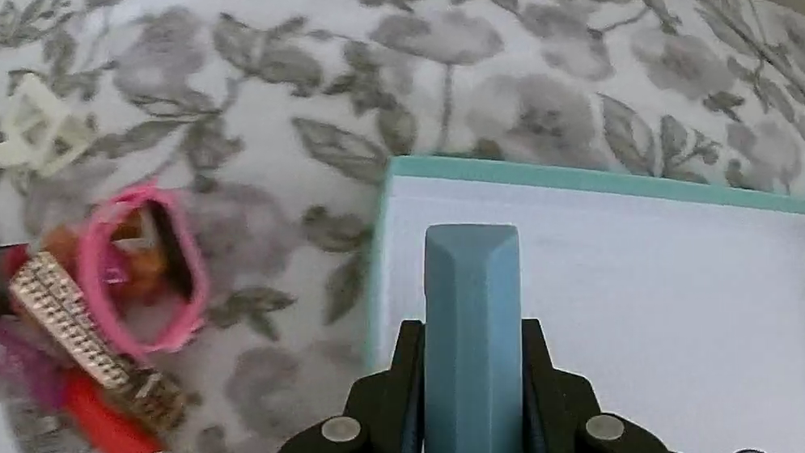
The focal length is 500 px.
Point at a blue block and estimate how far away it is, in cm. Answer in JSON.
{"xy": [472, 264], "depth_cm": 9.6}
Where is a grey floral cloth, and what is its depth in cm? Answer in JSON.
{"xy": [252, 40], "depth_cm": 23.8}
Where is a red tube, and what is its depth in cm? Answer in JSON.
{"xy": [108, 428], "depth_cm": 13.4}
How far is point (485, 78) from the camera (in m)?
0.247
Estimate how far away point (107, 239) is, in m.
0.154
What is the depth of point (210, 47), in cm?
23.2
